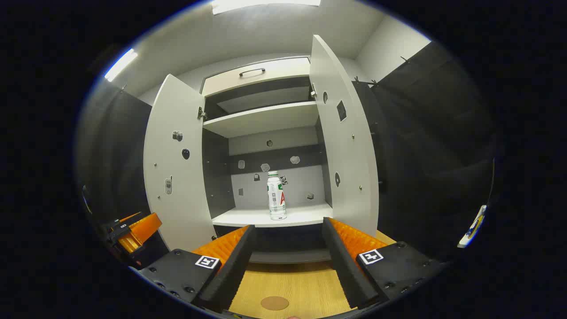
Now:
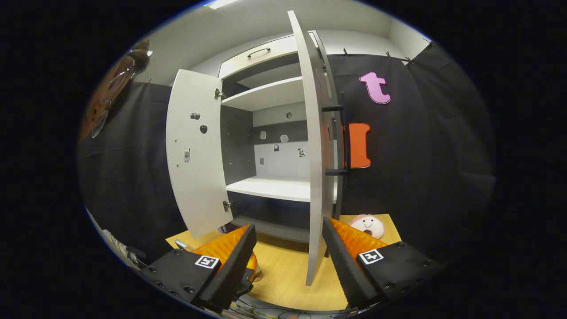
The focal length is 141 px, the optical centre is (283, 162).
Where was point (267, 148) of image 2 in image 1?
[246, 178]
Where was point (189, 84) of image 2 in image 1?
[174, 96]
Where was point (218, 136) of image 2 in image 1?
[200, 163]
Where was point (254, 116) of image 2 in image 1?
[231, 144]
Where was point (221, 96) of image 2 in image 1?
[203, 117]
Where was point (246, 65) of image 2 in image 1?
[235, 84]
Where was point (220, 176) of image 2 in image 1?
[204, 209]
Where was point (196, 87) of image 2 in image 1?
[181, 100]
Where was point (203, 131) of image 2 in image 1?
[186, 156]
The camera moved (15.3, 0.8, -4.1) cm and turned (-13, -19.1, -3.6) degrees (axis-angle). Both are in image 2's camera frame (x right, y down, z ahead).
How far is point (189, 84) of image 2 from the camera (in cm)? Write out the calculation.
Match in image 1: (174, 96)
Lens distortion: too large to triangulate
Estimated depth ~ 40.1 cm
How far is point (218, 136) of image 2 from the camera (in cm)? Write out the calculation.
Match in image 1: (200, 163)
Lens distortion: too large to triangulate
Estimated depth ~ 60.2 cm
